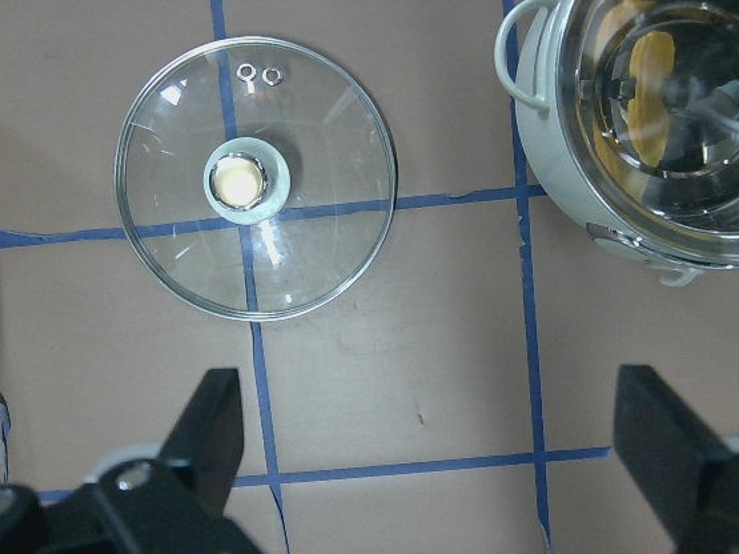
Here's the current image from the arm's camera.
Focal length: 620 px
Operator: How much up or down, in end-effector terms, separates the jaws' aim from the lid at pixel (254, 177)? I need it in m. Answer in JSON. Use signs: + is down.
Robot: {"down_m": -0.015}
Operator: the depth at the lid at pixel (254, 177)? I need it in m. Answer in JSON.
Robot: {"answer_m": 0.462}
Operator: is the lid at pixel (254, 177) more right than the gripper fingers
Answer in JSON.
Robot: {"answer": false}
